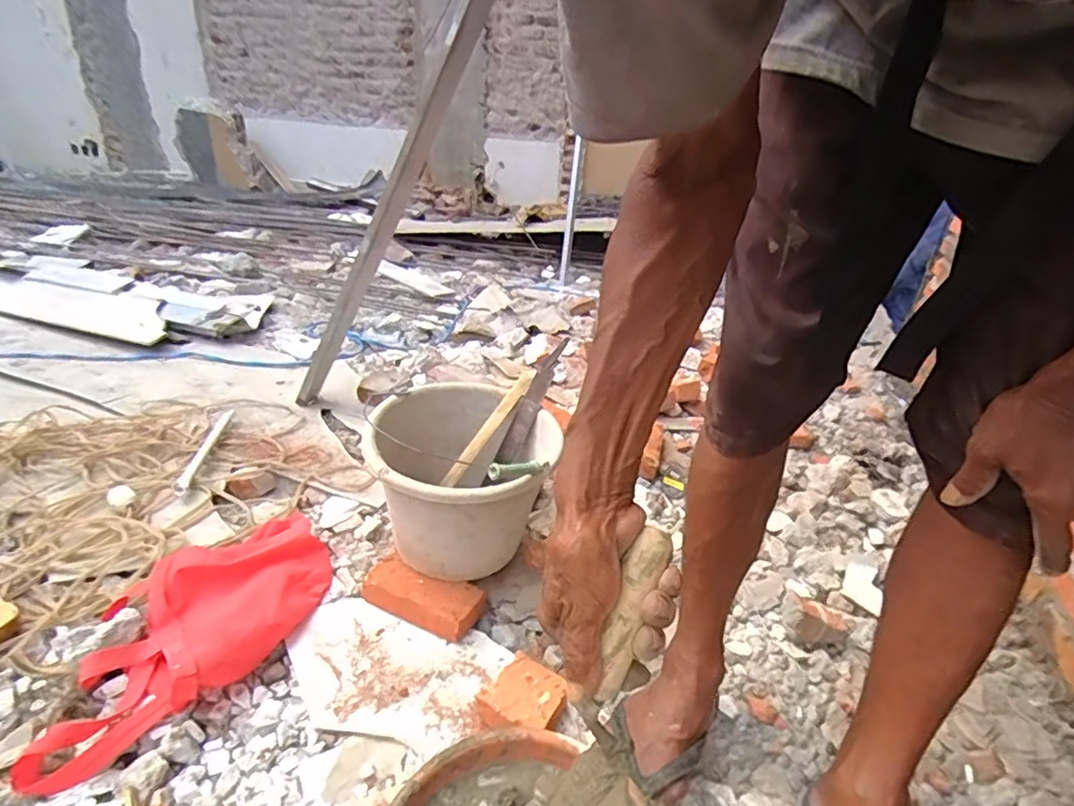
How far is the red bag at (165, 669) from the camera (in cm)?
73.0
